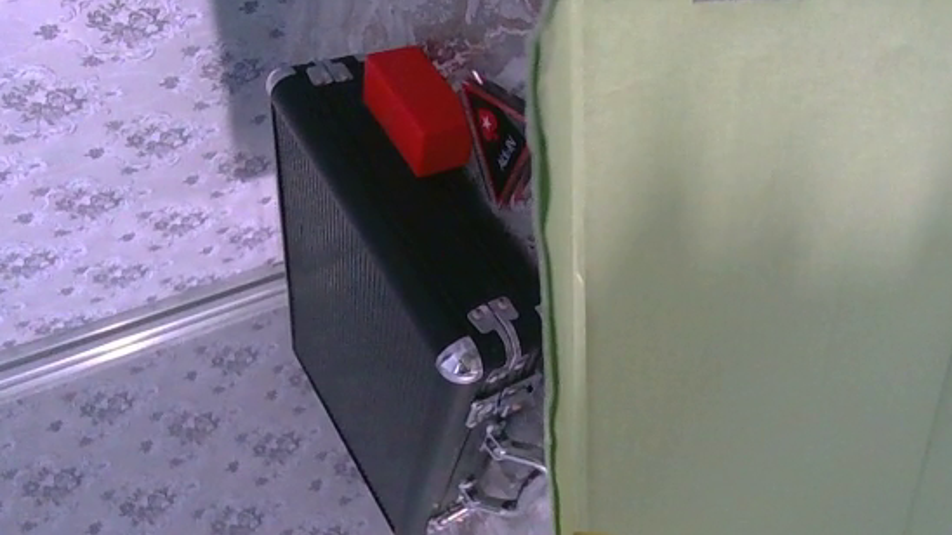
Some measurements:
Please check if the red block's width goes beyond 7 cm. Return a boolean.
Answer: False
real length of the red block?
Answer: Approximately 6.9 cm
